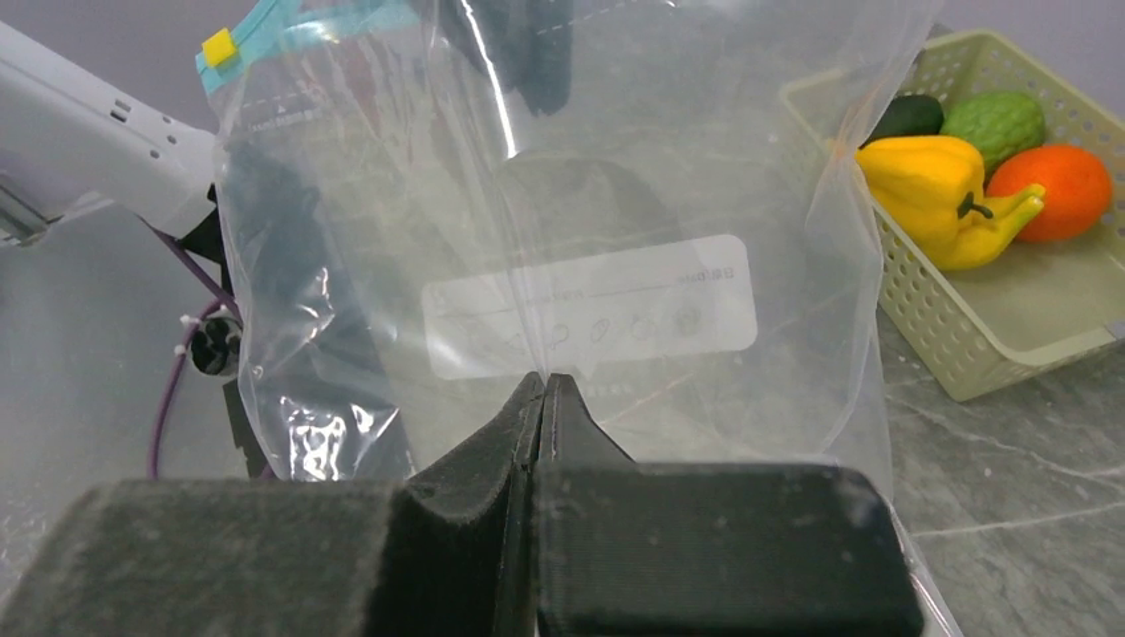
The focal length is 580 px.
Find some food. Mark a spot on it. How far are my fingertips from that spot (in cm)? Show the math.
Where the fingertips would meet: at (550, 388), depth: about 14.9 cm
Food: at (924, 171), depth: about 40.1 cm
Forward = object depth - fingertip depth = 40.1 - 14.9 = 25.2 cm
Right of the fingertips: about 25.3 cm
Down from the fingertips: about -12.0 cm
Straight-line distance = sqrt(forward^2 + right^2 + down^2) = sqrt(25.2^2 + 25.3^2 + (-12.0)^2) = 37.7 cm
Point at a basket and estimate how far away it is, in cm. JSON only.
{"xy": [1056, 315], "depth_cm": 43.7}
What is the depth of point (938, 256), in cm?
43.7
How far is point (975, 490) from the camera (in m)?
0.380
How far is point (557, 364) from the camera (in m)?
0.149
